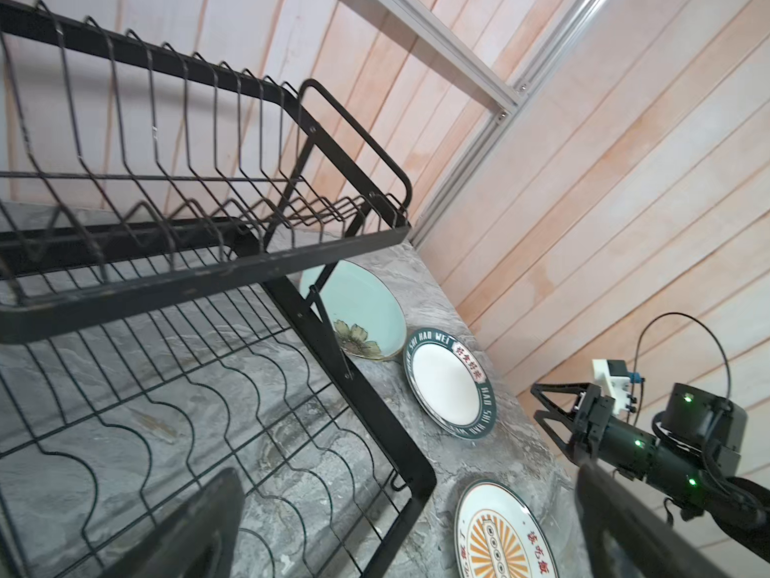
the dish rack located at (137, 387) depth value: 0.32 m
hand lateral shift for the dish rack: left: 0.26 m
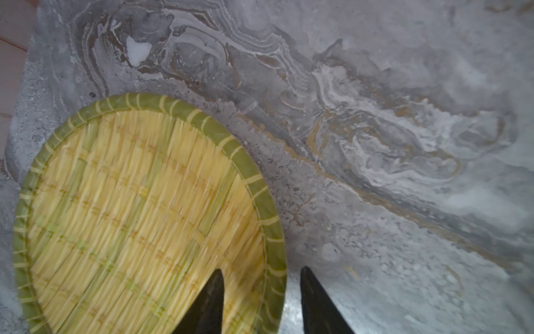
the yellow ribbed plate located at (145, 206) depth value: 0.12 m
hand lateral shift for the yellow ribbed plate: left: 0.07 m
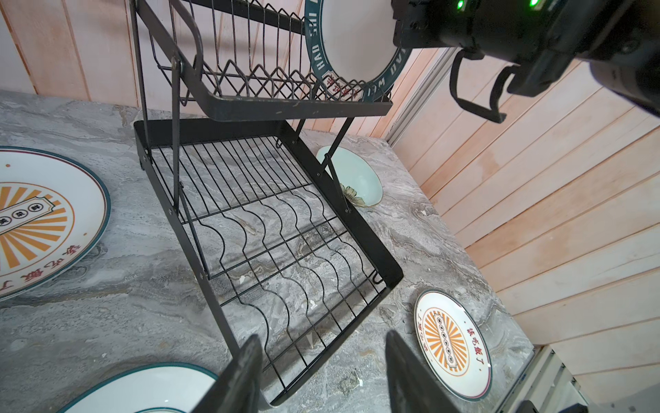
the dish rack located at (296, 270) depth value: 0.40 m
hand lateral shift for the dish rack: left: 0.04 m
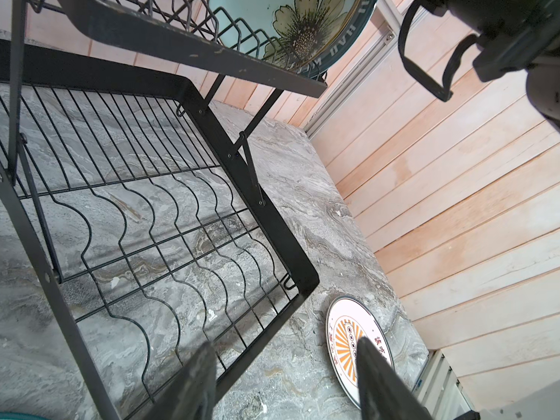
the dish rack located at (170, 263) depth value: 0.33 m
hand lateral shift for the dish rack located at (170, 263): left: 0.15 m
